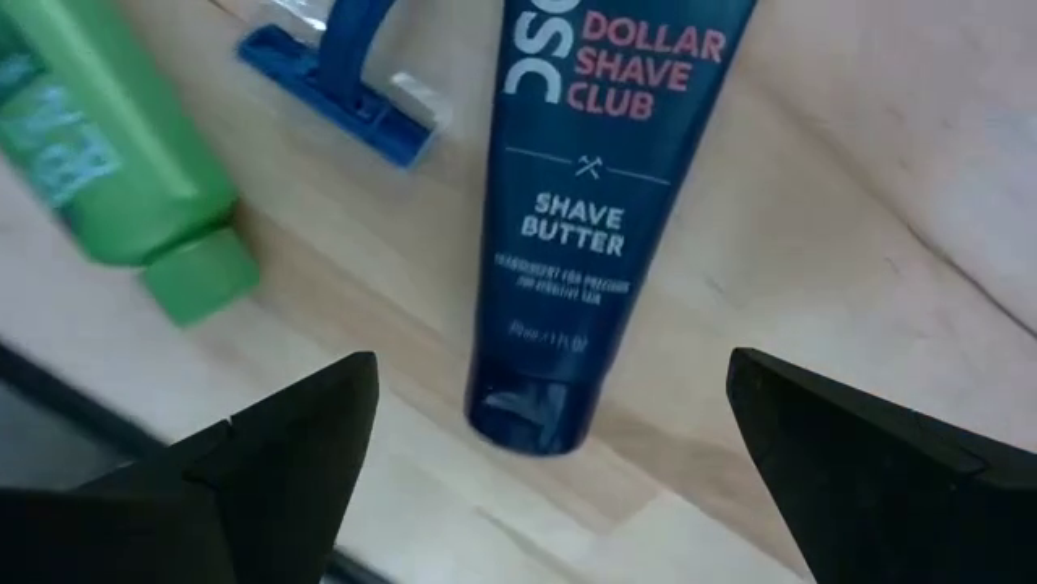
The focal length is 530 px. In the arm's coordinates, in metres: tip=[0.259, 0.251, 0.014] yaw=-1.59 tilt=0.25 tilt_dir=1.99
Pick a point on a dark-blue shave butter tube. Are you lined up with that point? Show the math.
Dark-blue shave butter tube: at (577, 193)
Going straight down, the gripper lands at: (566, 380)
Offset right in the image ≈ -0.001 m
Offset up in the image ≈ 0.039 m
Image right, in the arm's axes = (cos(yaw), sin(yaw)) = (cos(-1.59), sin(-1.59)) = (-0.019, -1.000)
Image up, in the arm's axes = (-sin(yaw), cos(yaw)) = (1.000, -0.019)
Move = offset right · image right + offset up · image up = -0.001 · (-0.019, -1.000) + 0.039 · (1.000, -0.019) = (0.039, 0.000) m
Goal = tip + move = (0.259, 0.251) + (0.039, 0.000) = (0.298, 0.251) m
Length of the move = √(0.039² + 0.000²) = 0.039 m
Lined up (within 0.02 m)? 0.039 ≥ 0.02, so no
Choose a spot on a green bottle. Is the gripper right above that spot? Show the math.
Green bottle: at (112, 163)
Going straight down, the gripper lands at: (566, 380)
Offset right in the image ≈ -0.090 m
Offset up in the image ≈ 0.042 m
Image right, in the arm's axes = (cos(yaw), sin(yaw)) = (cos(-1.59), sin(-1.59)) = (-0.019, -1.000)
Image up, in the arm's axes = (-sin(yaw), cos(yaw)) = (1.000, -0.019)
Move = offset right · image right + offset up · image up = -0.090 · (-0.019, -1.000) + 0.042 · (1.000, -0.019) = (0.044, 0.089) m
Goal = tip + move = (0.259, 0.251) + (0.044, 0.089) = (0.303, 0.340) m
Length of the move = √(0.044² + 0.089²) = 0.099 m
Lined up (within 0.02 m)? 0.099 ≥ 0.02, so no
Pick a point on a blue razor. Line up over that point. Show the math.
Blue razor: at (350, 65)
Going straight down, the gripper lands at: (566, 380)
Offset right in the image ≈ -0.044 m
Offset up in the image ≈ 0.059 m
Image right, in the arm's axes = (cos(yaw), sin(yaw)) = (cos(-1.59), sin(-1.59)) = (-0.019, -1.000)
Image up, in the arm's axes = (-sin(yaw), cos(yaw)) = (1.000, -0.019)
Move = offset right · image right + offset up · image up = -0.044 · (-0.019, -1.000) + 0.059 · (1.000, -0.019) = (0.060, 0.043) m
Goal = tip + move = (0.259, 0.251) + (0.060, 0.043) = (0.319, 0.294) m
Length of the move = √(0.060² + 0.043²) = 0.074 m
Lined up before the move (within 0.02 m)? 0.074 ≥ 0.02, so no
